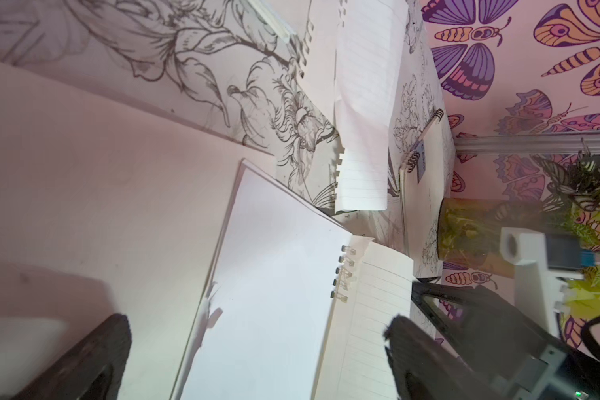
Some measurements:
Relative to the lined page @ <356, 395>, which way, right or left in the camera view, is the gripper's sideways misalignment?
left
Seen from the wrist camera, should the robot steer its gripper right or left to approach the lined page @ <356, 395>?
right
